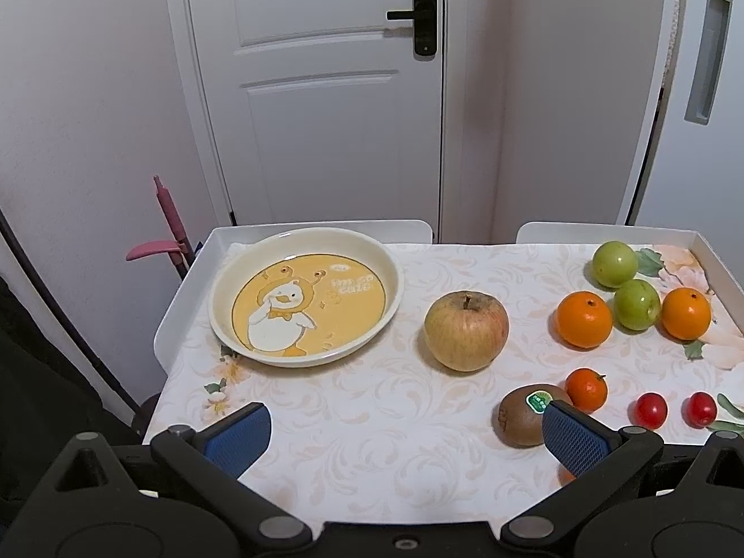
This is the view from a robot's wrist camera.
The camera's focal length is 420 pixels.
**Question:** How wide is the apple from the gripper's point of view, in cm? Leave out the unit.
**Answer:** 7.2

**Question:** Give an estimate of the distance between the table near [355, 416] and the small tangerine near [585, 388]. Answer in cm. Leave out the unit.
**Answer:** 19.3

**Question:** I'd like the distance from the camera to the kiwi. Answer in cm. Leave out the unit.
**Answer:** 30.7

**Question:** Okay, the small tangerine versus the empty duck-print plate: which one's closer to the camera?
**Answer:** small tangerine

